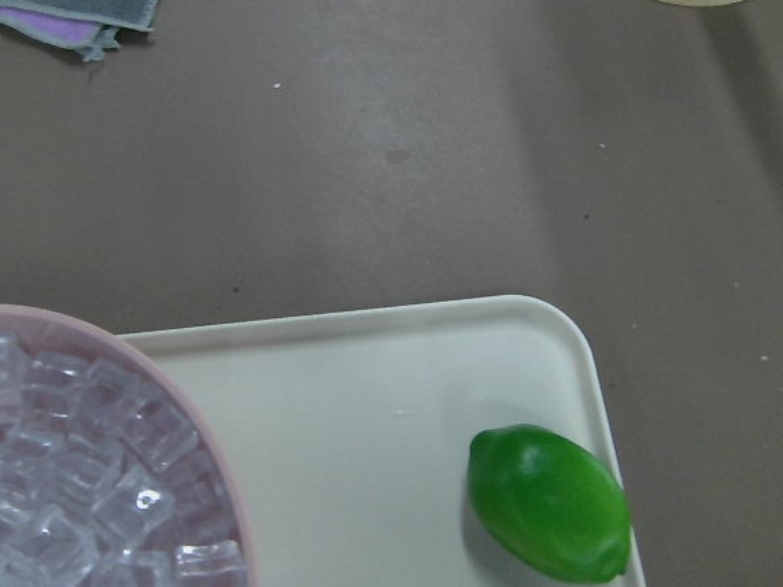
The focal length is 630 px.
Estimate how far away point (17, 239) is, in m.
0.339
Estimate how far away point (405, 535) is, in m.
0.283
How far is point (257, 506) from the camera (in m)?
0.289
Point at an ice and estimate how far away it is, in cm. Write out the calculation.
Location: (126, 576)
Edge pixels: (92, 576), (172, 576)
Size in pixels = 172 - 92 = 80 px
Real size ~ 2.8 cm
Distance from the camera = focal length * real size / size in pixels = 630 * 2.8 / 80 = 22.1 cm
